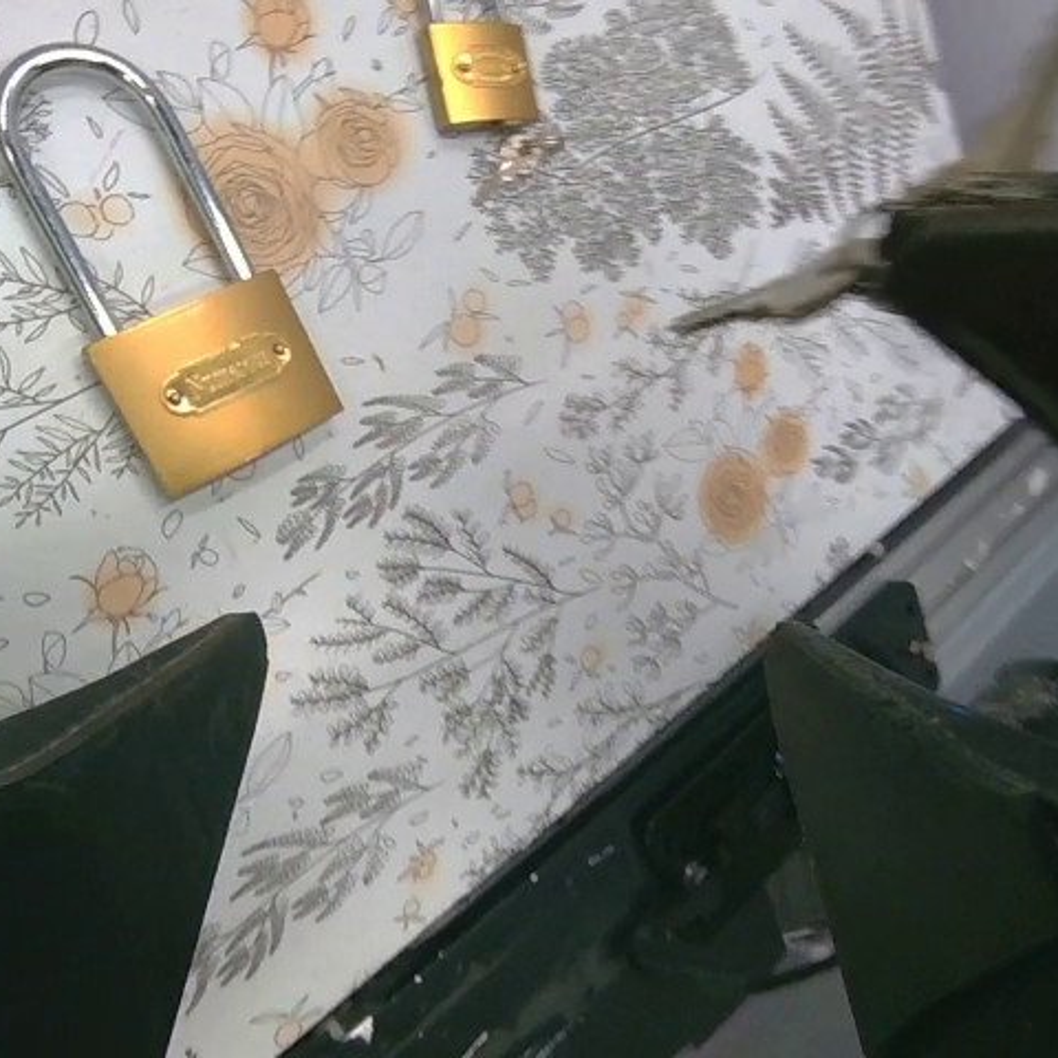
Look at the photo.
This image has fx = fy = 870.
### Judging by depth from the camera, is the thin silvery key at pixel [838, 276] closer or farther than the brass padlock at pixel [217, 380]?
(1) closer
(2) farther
1

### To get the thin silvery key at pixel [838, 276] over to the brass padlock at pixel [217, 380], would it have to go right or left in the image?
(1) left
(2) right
1

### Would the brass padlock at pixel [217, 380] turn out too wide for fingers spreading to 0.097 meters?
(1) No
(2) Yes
1

